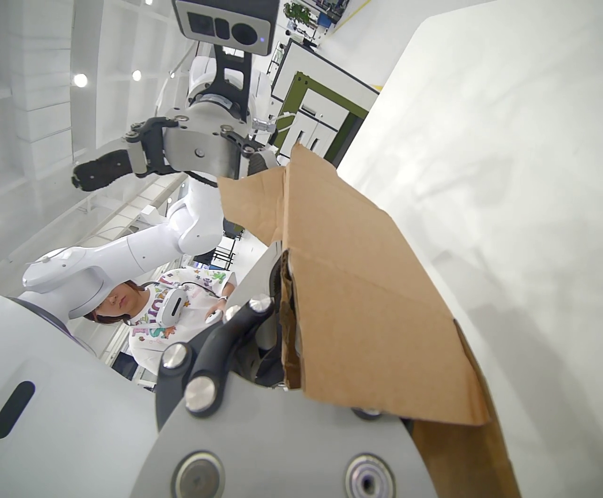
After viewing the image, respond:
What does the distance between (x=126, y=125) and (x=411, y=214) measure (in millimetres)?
5714

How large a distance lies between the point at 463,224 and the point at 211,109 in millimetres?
260

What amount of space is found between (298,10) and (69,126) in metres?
4.17

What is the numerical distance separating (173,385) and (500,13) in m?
0.42

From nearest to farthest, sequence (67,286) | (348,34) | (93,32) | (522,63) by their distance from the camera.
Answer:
(522,63) < (67,286) < (348,34) < (93,32)

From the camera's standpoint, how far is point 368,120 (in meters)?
0.46

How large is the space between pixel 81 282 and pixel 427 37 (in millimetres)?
772

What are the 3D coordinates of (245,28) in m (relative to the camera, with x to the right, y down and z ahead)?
(-0.034, -0.134, 0.138)

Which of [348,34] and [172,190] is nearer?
[348,34]

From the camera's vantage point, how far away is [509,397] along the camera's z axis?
0.439 feet

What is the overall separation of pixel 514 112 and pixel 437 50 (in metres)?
0.20

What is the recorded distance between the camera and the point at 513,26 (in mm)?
197

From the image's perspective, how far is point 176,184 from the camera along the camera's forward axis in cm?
550.9

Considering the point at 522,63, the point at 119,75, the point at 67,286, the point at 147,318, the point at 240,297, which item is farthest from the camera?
the point at 119,75

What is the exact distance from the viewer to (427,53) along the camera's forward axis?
327 mm

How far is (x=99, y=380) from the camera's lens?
334mm

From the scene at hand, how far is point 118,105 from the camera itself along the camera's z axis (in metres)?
3.88

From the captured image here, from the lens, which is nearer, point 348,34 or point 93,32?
point 348,34

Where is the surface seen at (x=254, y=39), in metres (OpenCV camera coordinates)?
(-0.029, -0.132, 0.145)

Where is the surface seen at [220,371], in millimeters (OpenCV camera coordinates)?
(-22, 39, 61)

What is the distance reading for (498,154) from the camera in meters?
0.19

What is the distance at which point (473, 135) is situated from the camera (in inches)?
8.72
